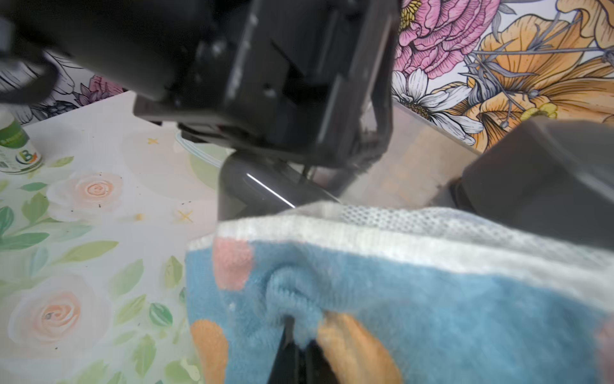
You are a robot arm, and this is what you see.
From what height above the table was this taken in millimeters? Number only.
336
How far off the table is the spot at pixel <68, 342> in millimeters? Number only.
0
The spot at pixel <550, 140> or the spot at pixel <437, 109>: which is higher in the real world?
spot at pixel <550, 140>
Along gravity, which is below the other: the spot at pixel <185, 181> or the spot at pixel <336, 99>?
spot at pixel <185, 181>
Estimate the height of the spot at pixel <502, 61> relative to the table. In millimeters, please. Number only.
275
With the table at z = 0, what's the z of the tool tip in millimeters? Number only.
234
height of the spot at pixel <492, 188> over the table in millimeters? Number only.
285
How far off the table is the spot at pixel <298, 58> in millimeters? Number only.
313
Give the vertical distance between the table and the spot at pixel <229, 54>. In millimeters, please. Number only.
313
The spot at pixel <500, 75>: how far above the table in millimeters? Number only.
255
